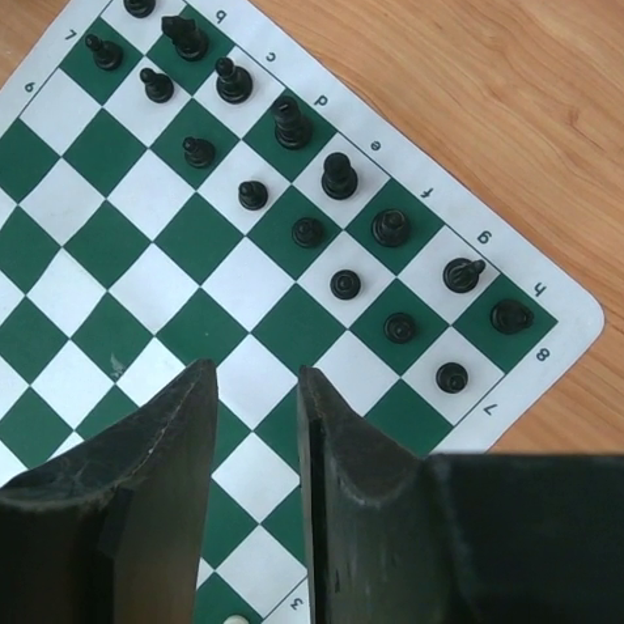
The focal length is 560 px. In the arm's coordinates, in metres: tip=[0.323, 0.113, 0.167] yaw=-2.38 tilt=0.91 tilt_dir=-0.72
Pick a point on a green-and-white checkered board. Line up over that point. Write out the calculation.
Green-and-white checkered board: at (76, 267)
Going straight down, the gripper lands at: (302, 347)
Error right in the picture ≈ -0.128 m
Error up in the picture ≈ 0.046 m
Picture right, in the arm's axes = (cos(yaw), sin(yaw)) = (cos(-2.38), sin(-2.38)) = (-0.724, -0.690)
Picture up, in the arm's axes = (-sin(yaw), cos(yaw)) = (0.690, -0.724)
Move = error right × picture right + error up × picture up = -0.128 × (-0.724, -0.690) + 0.046 × (0.690, -0.724) = (0.124, 0.055) m
Goal = tip + move = (0.323, 0.113) + (0.124, 0.055) = (0.447, 0.168) m
Distance to move = √(0.124² + 0.055²) = 0.136 m
Lined up to begin with (within 0.02 m)? 0.136 ≥ 0.02, so no
